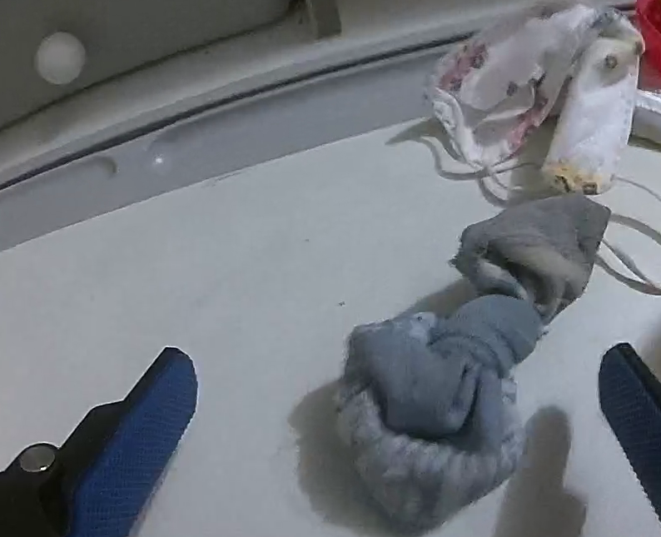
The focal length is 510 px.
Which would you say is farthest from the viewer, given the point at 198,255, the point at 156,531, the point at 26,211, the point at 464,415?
the point at 26,211

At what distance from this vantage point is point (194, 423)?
144 mm

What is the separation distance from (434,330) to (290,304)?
0.057 m

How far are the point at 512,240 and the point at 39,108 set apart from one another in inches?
9.66

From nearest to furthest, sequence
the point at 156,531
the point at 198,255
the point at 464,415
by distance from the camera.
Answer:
the point at 464,415 < the point at 156,531 < the point at 198,255

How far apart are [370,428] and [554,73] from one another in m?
0.126

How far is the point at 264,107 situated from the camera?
0.681 feet

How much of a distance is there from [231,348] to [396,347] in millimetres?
65

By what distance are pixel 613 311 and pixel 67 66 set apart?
249mm

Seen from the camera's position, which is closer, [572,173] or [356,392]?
[356,392]

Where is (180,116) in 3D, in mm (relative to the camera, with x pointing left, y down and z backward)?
(68, -65, -212)

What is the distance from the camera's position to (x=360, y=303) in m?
0.153

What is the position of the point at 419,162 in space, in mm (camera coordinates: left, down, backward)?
(-31, -37, -176)

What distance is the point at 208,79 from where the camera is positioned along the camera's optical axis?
22.0cm

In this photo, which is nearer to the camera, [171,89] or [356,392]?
[356,392]

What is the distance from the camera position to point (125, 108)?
8.66 inches

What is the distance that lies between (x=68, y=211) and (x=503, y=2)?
0.731ft

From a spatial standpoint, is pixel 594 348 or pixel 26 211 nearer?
pixel 594 348

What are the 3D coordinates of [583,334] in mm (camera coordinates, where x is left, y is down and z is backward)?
(-71, 20, -133)

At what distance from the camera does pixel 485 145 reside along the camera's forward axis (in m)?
0.172

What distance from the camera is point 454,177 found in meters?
0.170

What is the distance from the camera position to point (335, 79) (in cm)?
20.7

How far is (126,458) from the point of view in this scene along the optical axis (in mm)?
85
